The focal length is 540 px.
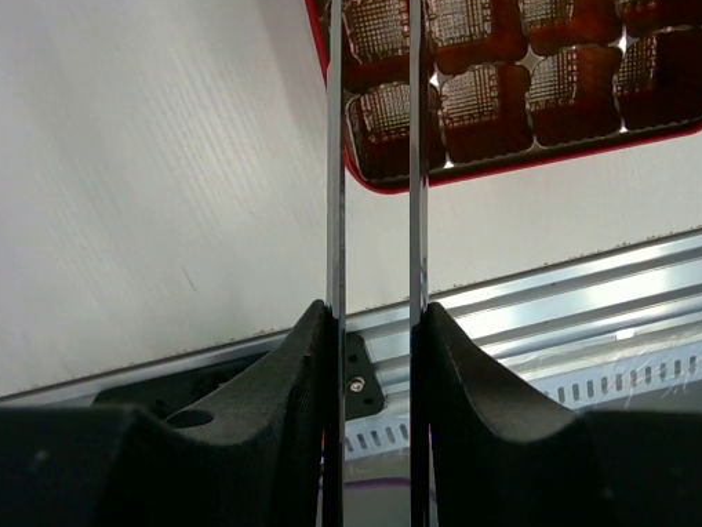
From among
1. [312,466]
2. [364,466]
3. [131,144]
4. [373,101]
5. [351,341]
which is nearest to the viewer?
[312,466]

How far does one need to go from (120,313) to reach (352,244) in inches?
6.29

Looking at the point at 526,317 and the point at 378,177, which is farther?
the point at 526,317

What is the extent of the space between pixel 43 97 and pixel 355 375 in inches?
9.93

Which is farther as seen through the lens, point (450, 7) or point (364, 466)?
point (364, 466)

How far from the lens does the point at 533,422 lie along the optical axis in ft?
0.229

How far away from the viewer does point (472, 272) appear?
13.67 inches

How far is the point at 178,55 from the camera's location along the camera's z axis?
284mm

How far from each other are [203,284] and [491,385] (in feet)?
0.947

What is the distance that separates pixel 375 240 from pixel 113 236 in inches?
6.24

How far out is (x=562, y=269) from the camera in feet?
1.135

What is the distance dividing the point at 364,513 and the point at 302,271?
8.97 inches

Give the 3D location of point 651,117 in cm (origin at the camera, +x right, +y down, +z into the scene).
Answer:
(15.0, -7.3, 25.7)

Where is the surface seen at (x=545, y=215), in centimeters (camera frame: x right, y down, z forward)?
(12.0, -2.9, 32.7)

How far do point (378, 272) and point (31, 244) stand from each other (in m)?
0.212

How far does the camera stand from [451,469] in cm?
8.4

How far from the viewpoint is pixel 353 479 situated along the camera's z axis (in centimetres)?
43.2

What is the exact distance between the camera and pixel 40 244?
1.112ft

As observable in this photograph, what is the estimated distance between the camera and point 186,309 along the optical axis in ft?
1.188

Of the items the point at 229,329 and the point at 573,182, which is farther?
the point at 229,329

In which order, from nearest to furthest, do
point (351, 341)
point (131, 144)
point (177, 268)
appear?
point (131, 144) < point (177, 268) < point (351, 341)

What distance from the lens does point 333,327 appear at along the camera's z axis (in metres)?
0.136

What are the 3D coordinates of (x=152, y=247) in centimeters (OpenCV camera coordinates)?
(-12.1, -1.0, 34.0)
